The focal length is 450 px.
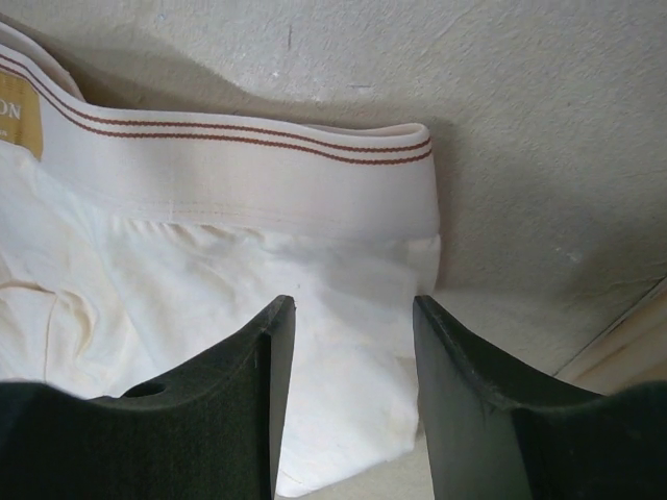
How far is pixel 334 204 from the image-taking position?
141mm

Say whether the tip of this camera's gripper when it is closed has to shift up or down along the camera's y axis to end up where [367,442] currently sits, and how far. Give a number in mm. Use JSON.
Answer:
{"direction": "down", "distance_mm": 68}

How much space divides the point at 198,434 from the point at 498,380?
4.9 cm

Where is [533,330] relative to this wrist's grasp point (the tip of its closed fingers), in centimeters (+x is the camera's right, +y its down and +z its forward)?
(6.2, 1.0, 0.3)

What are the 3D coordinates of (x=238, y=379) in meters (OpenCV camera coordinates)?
(-0.017, 0.023, 0.081)

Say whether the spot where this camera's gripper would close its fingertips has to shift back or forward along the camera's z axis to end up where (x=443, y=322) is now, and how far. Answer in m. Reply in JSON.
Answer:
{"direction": "back", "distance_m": 0.037}

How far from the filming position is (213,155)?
14.4 cm

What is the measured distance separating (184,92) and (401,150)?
73mm

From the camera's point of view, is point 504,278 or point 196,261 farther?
point 196,261

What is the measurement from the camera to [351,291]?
16.1 cm

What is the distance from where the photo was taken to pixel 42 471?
3.7 centimetres

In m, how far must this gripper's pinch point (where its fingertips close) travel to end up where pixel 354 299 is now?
0.013

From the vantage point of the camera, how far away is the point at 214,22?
0.131 m

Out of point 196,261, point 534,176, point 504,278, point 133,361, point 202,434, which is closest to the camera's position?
point 202,434

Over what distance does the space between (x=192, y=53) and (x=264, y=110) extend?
0.088ft

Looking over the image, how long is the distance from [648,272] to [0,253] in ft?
0.852

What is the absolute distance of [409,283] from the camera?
15.3 centimetres

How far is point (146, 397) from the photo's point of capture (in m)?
0.069

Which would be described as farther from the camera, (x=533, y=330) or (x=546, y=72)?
(x=533, y=330)

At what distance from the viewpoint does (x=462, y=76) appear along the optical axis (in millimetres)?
117

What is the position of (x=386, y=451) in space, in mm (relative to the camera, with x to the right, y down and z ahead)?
(24, 90, 199)

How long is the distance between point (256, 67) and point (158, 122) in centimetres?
3.5

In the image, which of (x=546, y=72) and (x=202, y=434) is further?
(x=546, y=72)

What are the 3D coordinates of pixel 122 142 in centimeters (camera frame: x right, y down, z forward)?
(-6.6, -3.4, 14.5)

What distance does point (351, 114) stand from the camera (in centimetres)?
13.3

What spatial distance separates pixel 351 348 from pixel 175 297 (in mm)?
74

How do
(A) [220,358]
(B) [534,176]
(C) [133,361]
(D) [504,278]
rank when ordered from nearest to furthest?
1. (A) [220,358]
2. (B) [534,176]
3. (D) [504,278]
4. (C) [133,361]
